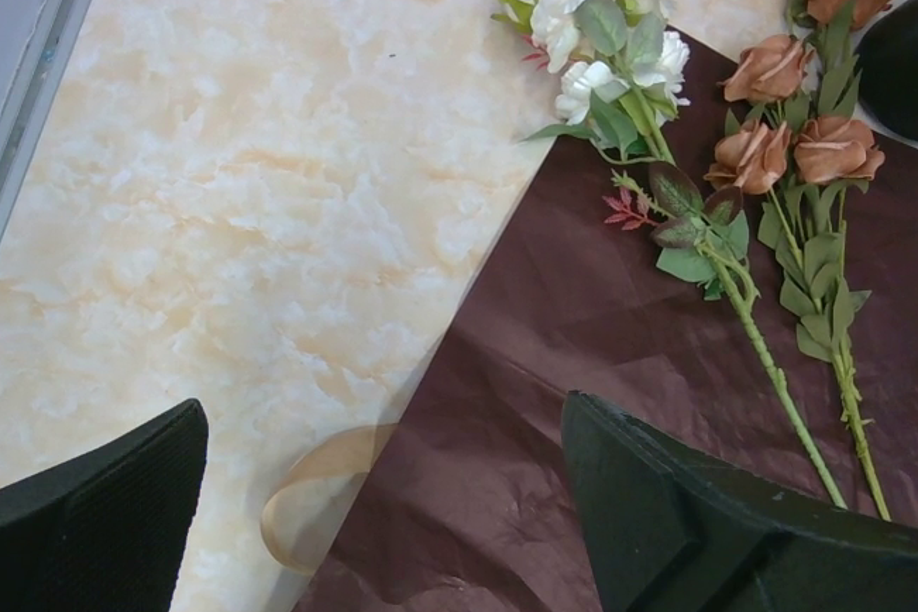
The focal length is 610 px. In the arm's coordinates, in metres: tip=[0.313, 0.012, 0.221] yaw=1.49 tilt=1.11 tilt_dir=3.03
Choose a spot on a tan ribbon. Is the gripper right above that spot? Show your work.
Tan ribbon: pixel (315, 487)
Spot straight below the gripper: (368, 449)
Offset right in the image ≈ -0.028 m
Offset up in the image ≈ -0.020 m
Image right, in the arm's axes = (cos(yaw), sin(yaw)) = (cos(1.49), sin(1.49)) = (0.081, 0.997)
Image up, in the arm's axes = (-sin(yaw), cos(yaw)) = (-0.997, 0.081)
Move = offset right × image right + offset up × image up = -0.028 × (0.081, 0.997) + (-0.020) × (-0.997, 0.081) = (0.018, -0.030) m
New position = tip + move = (0.313, 0.012) + (0.018, -0.030) = (0.331, -0.018) m
Length of the move = √(0.018² + (-0.030)²) = 0.035 m
Lined up (within 0.02 m)? 0.035 ≥ 0.02, so no
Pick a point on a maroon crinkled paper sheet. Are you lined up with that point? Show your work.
Maroon crinkled paper sheet: pixel (573, 317)
Spot straight below the gripper: (368, 449)
Offset right in the image ≈ 0.122 m
Offset up in the image ≈ 0.078 m
Image right, in the arm's axes = (cos(yaw), sin(yaw)) = (cos(1.49), sin(1.49)) = (0.081, 0.997)
Image up, in the arm's axes = (-sin(yaw), cos(yaw)) = (-0.997, 0.081)
Move = offset right × image right + offset up × image up = 0.122 × (0.081, 0.997) + 0.078 × (-0.997, 0.081) = (-0.068, 0.128) m
New position = tip + move = (0.313, 0.012) + (-0.068, 0.128) = (0.245, 0.140) m
Length of the move = √((-0.068)² + 0.128²) = 0.145 m
Lined up (within 0.02 m)? 0.145 ≥ 0.02, so no
